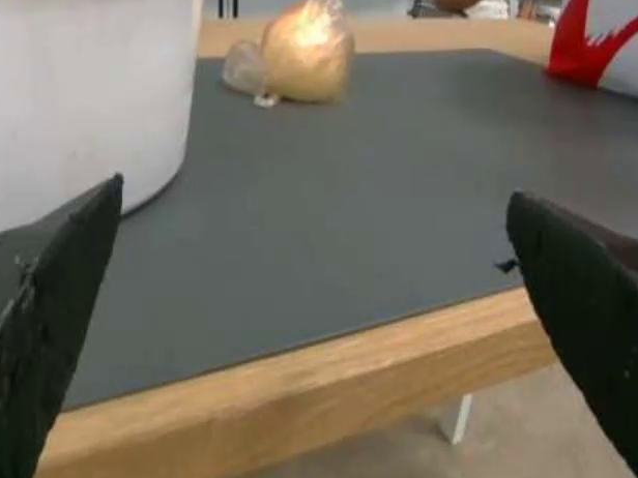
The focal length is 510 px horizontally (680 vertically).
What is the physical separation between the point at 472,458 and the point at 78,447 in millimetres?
1291

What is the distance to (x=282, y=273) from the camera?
24.4cm

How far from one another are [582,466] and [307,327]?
135.2 centimetres

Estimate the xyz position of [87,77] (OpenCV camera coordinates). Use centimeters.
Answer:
(-10.1, -5.3, 21.1)

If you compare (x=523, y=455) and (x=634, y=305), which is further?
(x=523, y=455)

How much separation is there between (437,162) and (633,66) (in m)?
0.276

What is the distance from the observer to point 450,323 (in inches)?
9.06

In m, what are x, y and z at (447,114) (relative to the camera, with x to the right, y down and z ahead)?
(0.116, -0.085, 0.465)

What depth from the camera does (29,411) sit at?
0.085m

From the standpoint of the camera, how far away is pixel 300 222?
0.284 metres

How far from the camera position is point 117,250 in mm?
240

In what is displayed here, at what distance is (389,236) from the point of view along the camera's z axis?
28.3 centimetres

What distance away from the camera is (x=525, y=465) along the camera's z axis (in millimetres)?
1311

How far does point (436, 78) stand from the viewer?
1.860 ft

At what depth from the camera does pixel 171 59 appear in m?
0.249

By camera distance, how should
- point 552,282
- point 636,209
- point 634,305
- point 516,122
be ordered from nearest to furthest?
point 634,305 < point 552,282 < point 636,209 < point 516,122

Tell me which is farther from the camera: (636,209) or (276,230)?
(636,209)

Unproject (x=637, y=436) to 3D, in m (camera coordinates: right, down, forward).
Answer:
(0.056, 0.026, 0.096)

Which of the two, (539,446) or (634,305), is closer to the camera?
(634,305)

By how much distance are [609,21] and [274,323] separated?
1.555 feet

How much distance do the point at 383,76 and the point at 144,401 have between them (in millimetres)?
443

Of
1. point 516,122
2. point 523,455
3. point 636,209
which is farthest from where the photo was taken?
point 523,455

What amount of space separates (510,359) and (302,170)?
16.0 cm
